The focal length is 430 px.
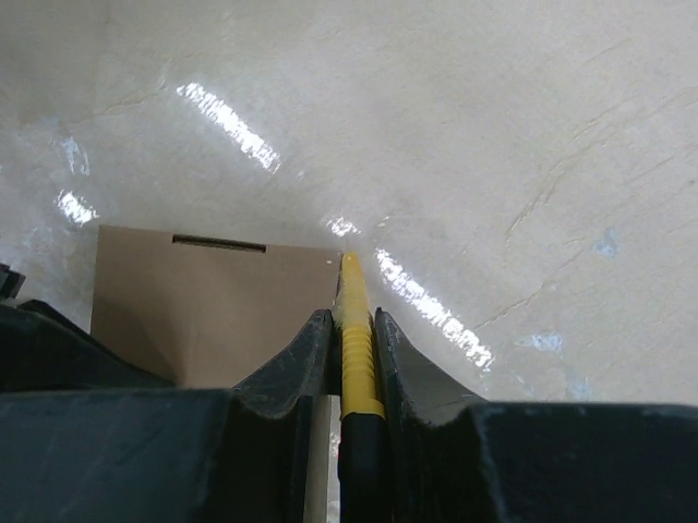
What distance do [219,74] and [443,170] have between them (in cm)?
14.7

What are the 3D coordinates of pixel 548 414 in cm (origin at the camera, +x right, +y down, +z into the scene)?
(1.5, 1.1, 3.3)

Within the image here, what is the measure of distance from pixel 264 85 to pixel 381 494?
0.790 feet

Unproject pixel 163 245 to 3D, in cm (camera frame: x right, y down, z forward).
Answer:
(-10.4, -1.2, 22.8)

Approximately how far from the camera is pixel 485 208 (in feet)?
0.857

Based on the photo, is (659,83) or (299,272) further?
(659,83)

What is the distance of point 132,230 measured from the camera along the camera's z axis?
0.746 ft

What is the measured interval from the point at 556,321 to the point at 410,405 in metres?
0.225

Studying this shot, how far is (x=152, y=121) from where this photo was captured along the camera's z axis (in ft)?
0.844

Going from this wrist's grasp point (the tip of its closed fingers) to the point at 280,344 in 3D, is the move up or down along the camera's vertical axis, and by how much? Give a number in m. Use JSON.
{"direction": "down", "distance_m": 0.023}

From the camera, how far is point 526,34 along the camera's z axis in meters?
0.258

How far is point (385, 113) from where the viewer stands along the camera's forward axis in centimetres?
25.8

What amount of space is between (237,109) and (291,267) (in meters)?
0.106

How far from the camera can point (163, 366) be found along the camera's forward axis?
0.228 meters

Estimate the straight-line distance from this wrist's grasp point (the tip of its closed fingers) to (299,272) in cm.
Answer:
8.7

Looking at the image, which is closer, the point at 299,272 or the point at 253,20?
the point at 299,272

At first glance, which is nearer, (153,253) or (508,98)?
(153,253)

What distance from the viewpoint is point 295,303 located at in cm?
23.0

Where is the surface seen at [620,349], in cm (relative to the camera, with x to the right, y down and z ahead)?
(16.4, 5.1, 26.5)

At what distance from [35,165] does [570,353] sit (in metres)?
0.348

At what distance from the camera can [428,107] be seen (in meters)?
0.259

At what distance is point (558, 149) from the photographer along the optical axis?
26.0 centimetres

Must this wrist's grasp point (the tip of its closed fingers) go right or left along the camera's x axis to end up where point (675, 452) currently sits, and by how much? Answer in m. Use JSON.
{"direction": "right", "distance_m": 0.025}

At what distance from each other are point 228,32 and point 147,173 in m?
0.098

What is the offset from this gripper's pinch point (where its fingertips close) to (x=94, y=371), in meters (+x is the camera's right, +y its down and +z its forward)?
(-0.104, 0.023, 0.020)
